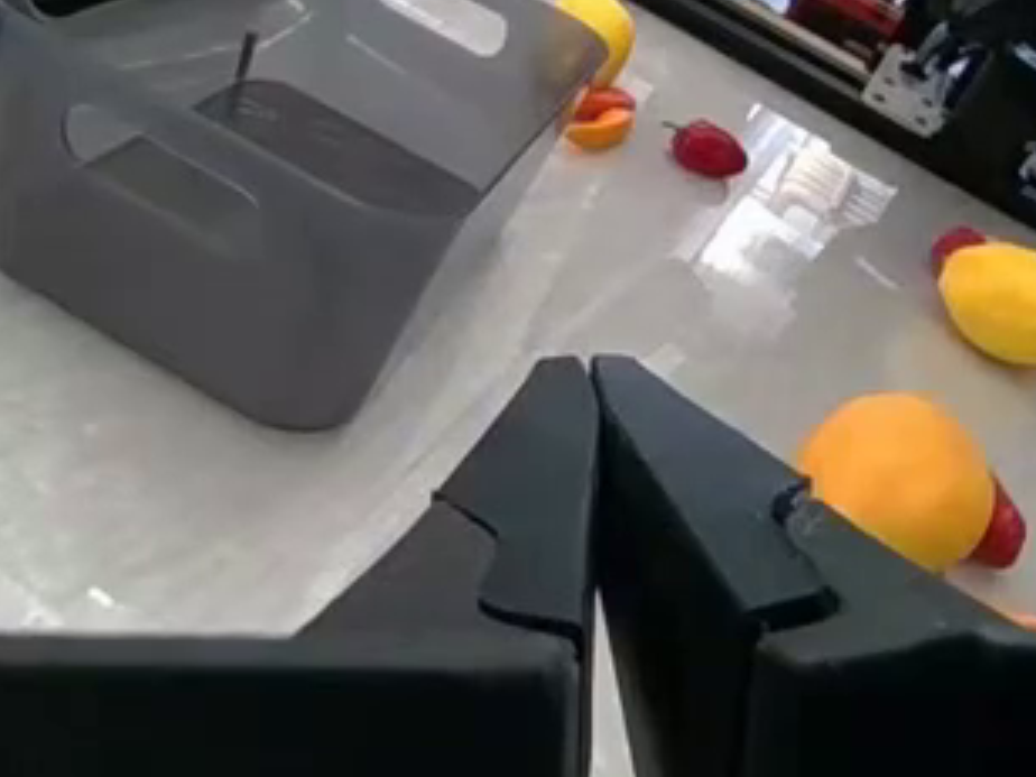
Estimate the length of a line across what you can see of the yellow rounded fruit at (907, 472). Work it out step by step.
Real span ~ 5.3 cm
Opposite edges: (829, 420), (988, 526)
Span in the image = sqrt((988 - 829)**2 + (526 - 420)**2) = 191 px
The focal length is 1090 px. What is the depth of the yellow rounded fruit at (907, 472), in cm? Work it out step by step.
Distance = focal length * real span / span in the image = 1090 * 5.3 / 191 = 30.2 cm
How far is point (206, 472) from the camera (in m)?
0.275
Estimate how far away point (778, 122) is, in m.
0.661
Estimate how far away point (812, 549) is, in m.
0.066
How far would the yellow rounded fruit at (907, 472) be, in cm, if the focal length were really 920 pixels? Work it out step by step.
Distance = focal length * real span / span in the image = 920 * 5.3 / 191 = 25.5 cm
